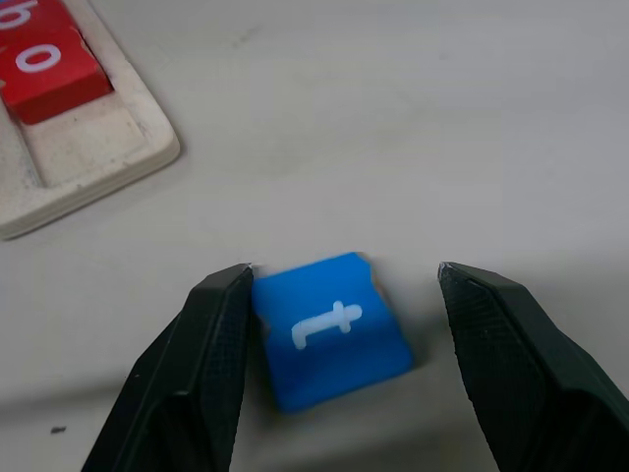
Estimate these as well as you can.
The blue block at 335,341 is roughly 3.1 centimeters across.
